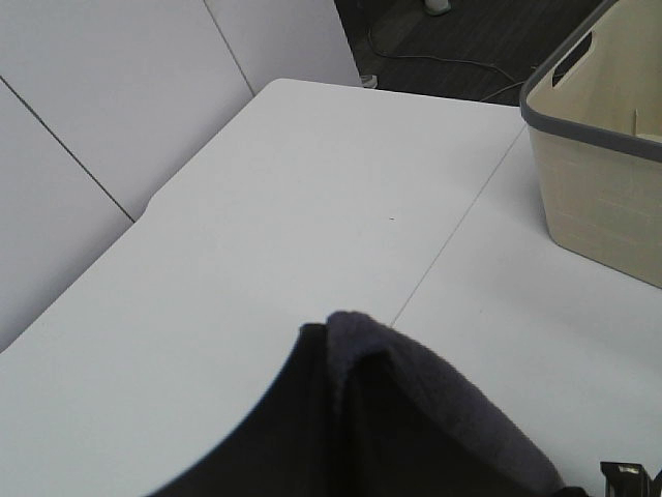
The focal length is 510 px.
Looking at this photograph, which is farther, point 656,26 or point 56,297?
point 56,297

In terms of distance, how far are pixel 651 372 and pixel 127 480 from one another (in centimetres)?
58.9

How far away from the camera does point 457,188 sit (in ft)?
2.425

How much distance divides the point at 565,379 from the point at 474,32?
2.326 metres

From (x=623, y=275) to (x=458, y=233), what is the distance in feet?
0.643

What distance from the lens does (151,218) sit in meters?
0.963

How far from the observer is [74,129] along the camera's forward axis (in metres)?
0.896

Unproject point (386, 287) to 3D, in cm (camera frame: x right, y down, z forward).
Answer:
(7.5, 8.1, 67.0)

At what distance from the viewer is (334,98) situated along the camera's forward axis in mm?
1010

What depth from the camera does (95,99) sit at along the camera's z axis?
35.88 inches

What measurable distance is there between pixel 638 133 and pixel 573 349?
0.333 metres

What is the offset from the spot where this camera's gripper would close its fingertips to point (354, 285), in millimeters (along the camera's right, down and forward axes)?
(34, 49, 571)

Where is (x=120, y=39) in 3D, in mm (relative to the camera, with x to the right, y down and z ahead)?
(-372, -331, 919)

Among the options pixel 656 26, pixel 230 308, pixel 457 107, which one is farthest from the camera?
pixel 457 107

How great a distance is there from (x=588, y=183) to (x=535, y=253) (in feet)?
0.477

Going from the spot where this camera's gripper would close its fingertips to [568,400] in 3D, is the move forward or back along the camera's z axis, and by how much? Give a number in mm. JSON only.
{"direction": "forward", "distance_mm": 384}

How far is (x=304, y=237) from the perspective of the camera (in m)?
0.785

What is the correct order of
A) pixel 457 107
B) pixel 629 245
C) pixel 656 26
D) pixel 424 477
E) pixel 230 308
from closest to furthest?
pixel 424 477, pixel 629 245, pixel 656 26, pixel 230 308, pixel 457 107

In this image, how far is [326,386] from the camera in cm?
9.3

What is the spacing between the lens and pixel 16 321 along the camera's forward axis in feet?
2.956

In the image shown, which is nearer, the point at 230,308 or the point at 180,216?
the point at 230,308

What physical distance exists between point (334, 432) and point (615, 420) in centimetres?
48.2

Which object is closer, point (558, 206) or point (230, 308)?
point (558, 206)

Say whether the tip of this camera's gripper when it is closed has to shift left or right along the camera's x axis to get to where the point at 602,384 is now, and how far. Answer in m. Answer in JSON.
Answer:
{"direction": "right", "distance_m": 0.267}

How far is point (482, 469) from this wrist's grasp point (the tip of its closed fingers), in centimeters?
6.0

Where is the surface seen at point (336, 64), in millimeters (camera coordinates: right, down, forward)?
(21, -441, 1403)

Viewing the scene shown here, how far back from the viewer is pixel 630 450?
459 millimetres
